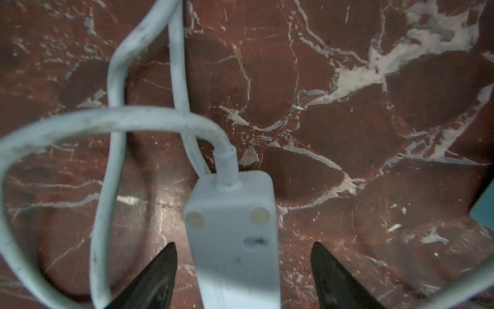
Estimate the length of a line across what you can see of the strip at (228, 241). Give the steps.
Actual size ≈ 4.3 cm
Opposite edges: (189, 243), (277, 239)
Apparent size = √((277 − 189)² + (243 − 239)²) = 88 px
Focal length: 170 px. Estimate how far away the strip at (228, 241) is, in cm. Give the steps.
Distance = focal length × actual size ÷ apparent size = 170 × 4.3 ÷ 88 = 8.3 cm
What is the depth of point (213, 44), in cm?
9.5
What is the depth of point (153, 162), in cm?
10.6
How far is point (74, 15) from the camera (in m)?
0.086
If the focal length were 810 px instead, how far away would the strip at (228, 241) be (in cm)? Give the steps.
Distance = focal length × actual size ÷ apparent size = 810 × 4.3 ÷ 88 = 39.6 cm
